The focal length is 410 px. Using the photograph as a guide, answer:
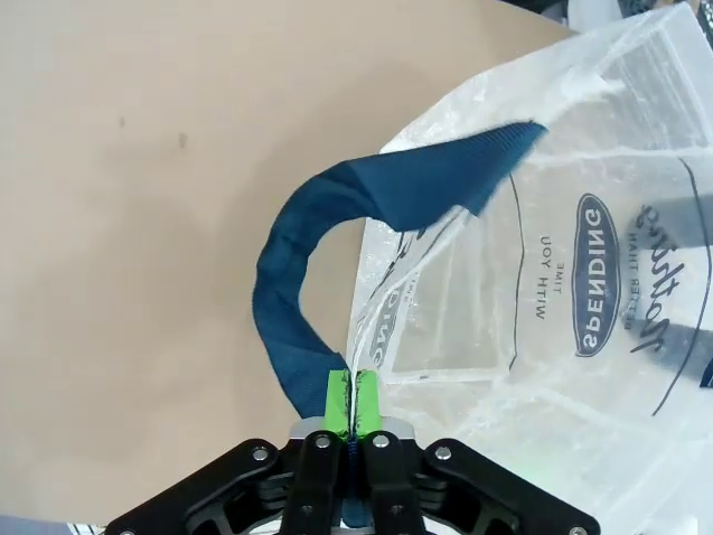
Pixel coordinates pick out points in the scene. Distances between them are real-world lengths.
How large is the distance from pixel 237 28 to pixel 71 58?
158mm

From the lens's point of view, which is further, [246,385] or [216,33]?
[246,385]

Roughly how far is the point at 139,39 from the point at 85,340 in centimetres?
27.5

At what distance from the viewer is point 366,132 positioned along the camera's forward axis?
363 millimetres

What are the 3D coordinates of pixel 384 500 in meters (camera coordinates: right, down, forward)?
(0.006, 0.051, 0.079)

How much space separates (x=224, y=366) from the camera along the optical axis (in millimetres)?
357

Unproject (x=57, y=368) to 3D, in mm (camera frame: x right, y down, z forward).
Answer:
(-284, 95, 303)

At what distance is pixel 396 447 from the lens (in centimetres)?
9.9

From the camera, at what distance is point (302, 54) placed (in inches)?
13.07

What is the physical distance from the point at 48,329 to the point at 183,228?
16.5 centimetres

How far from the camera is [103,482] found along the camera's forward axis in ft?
1.090

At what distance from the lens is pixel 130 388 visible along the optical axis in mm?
330

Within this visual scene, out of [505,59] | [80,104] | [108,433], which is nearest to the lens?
[80,104]

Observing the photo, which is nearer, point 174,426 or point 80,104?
point 80,104

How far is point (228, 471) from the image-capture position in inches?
3.49

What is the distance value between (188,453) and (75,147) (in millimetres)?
312

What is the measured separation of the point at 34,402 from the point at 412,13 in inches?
21.59

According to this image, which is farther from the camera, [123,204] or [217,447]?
[217,447]

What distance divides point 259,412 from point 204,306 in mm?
120

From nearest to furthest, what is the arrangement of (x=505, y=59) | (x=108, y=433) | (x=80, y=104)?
(x=80, y=104) → (x=108, y=433) → (x=505, y=59)

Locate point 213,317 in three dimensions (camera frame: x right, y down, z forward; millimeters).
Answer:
(-128, 44, 347)

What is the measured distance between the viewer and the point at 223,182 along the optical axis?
33.1 cm

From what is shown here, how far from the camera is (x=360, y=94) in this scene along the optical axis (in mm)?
356
